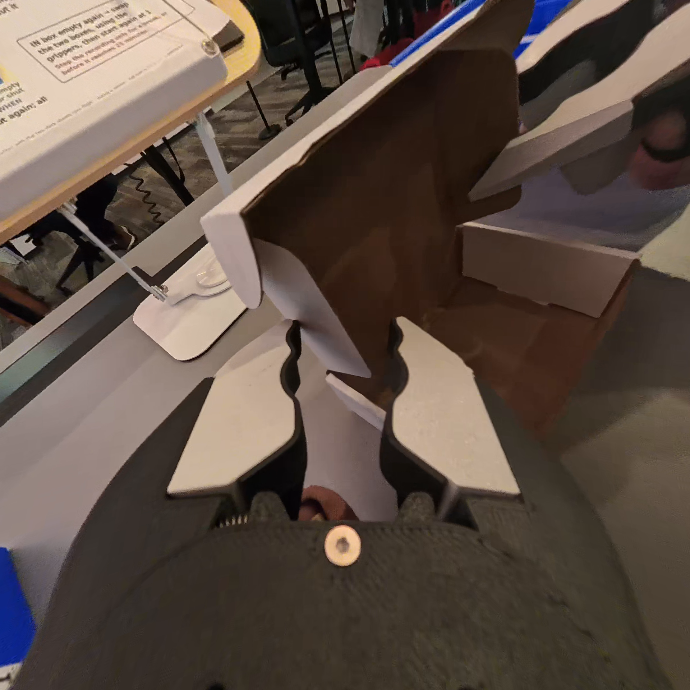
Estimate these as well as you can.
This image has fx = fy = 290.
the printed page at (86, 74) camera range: 21.4 centimeters
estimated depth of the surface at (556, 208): 26.6 centimeters
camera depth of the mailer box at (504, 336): 20.5 centimeters
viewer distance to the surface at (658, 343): 18.0 centimeters
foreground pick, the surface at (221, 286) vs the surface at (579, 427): The surface at (579, 427)
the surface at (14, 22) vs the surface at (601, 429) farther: The surface at (14, 22)
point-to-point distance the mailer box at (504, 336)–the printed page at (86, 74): 36.1 centimeters
